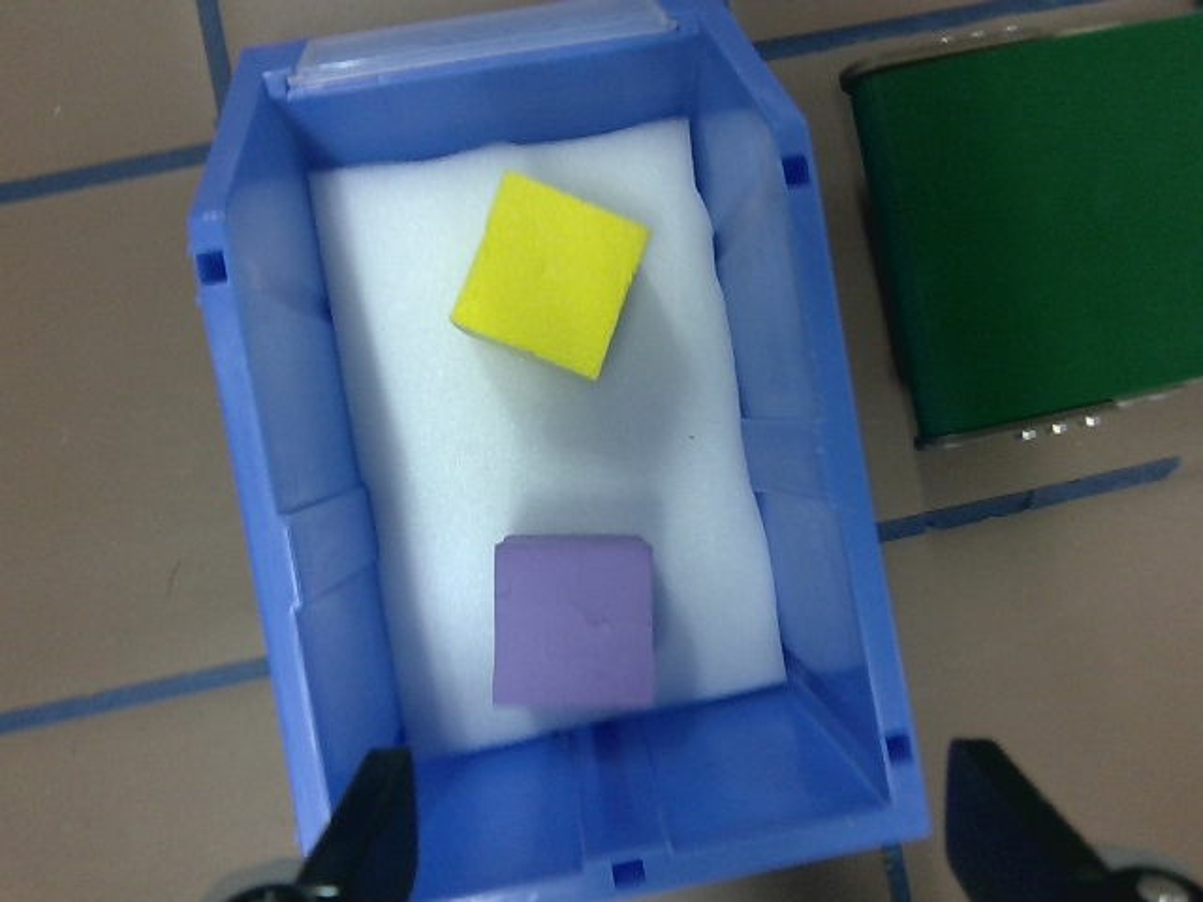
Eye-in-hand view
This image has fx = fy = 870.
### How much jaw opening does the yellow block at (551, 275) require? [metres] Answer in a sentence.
To grasp the yellow block at (551, 275), the gripper must open about 0.059 metres.

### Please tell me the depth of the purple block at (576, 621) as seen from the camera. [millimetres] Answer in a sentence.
In this image, the depth of the purple block at (576, 621) is roughly 332 millimetres.

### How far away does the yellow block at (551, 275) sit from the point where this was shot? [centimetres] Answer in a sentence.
From where the picture was taken, the yellow block at (551, 275) is about 33.4 centimetres away.

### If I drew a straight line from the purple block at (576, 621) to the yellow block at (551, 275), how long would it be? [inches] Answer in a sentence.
A string stretched from the purple block at (576, 621) to the yellow block at (551, 275) would measure 5.2 inches.

